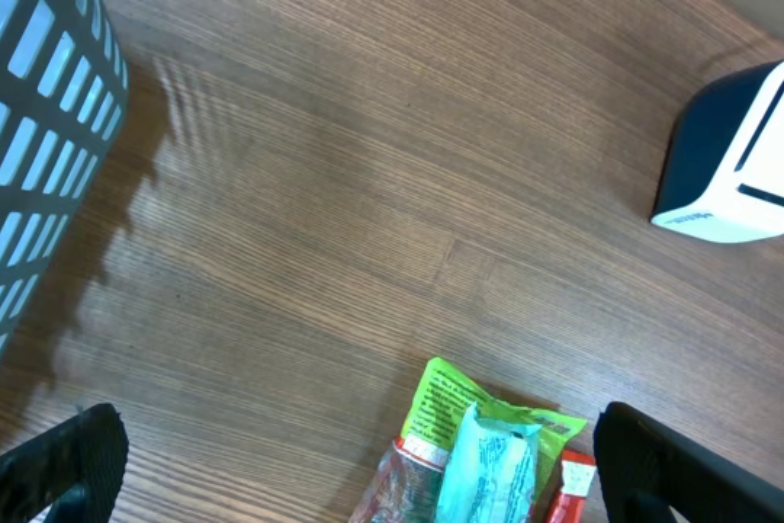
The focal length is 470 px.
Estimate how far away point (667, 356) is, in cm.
39.7
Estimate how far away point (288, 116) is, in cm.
32.9
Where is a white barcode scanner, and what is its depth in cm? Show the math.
Pixel: (744, 175)
Opposite edges: (738, 73), (738, 241)
Apparent span = 241 - 73 = 168 px
Real span ≈ 12.5 cm
Depth = focal length * real span / apparent span = 470 * 12.5 / 168 = 35.0 cm
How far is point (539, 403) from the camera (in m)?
0.375
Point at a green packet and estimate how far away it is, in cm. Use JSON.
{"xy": [446, 391], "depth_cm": 33.5}
